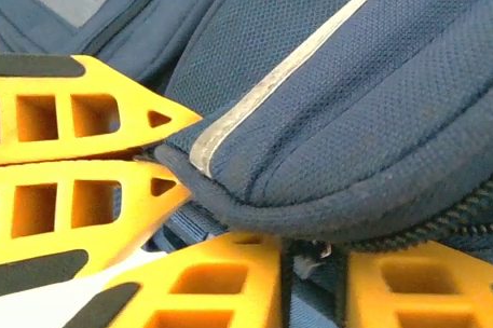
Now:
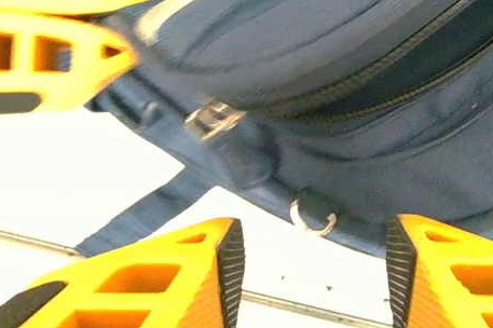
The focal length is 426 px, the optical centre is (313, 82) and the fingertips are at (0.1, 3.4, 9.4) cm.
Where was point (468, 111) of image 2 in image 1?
out of view
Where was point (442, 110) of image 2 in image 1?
out of view
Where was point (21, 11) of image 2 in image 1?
[61, 158]
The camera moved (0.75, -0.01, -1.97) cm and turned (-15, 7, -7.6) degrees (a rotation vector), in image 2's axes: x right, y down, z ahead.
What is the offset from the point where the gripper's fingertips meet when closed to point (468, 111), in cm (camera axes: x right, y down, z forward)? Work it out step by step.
Same point in image 1: out of view, so can't triangulate
Depth ≈ 12.5 cm
Right of the camera = (x - centre x) × depth / focal length = (468 - 313) × 12.5 / 426 = 4.5 cm
Down from the camera = (y - centre y) × depth / focal length = (111 - 82) × 12.5 / 426 = 0.9 cm
From the fingertips = (right, down, depth) - fingertips = (4.5, 0.9, 12.5) - (0.1, 3.4, 9.4) = (4.4, -2.5, 3.1) cm
Is that point where the fingertips would close? no
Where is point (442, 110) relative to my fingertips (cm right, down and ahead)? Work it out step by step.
Same point in image 1: out of view, so can't triangulate
Depth ≈ 12.2 cm
Right of the camera = (x - centre x) × depth / focal length = (442 - 313) × 12.2 / 426 = 3.7 cm
Down from the camera = (y - centre y) × depth / focal length = (110 - 82) × 12.2 / 426 = 0.8 cm
From the fingertips = (right, down, depth) - fingertips = (3.7, 0.8, 12.2) - (0.1, 3.4, 9.4) = (3.6, -2.6, 2.8) cm
Is that point where the fingertips would close? no
